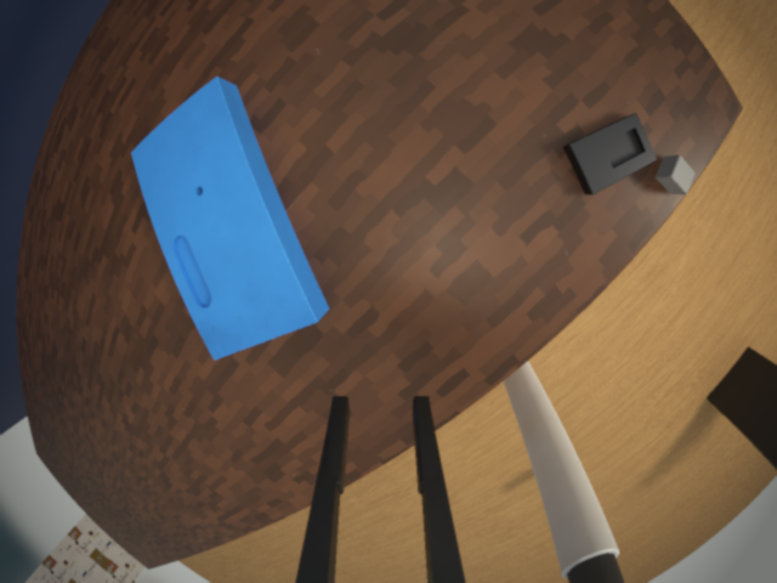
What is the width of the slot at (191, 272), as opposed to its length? Roughly 2 centimetres.
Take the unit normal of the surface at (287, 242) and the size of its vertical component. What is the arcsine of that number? Roughly 1°.
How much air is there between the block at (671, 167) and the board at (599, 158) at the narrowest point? Roughly 1 centimetre.
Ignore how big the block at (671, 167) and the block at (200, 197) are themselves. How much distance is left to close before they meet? Roughly 26 centimetres.
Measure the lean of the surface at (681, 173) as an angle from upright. Roughly 89°.
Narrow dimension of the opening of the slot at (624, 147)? Roughly 2 centimetres.
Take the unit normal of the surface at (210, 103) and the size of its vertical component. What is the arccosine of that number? Roughly 0°.
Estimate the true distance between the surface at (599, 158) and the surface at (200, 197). Roughly 27 centimetres.
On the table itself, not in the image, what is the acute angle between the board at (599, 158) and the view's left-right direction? Roughly 30°.
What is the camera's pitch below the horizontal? Roughly 73°.
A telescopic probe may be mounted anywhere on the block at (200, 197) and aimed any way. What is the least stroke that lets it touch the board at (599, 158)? Roughly 19 centimetres.
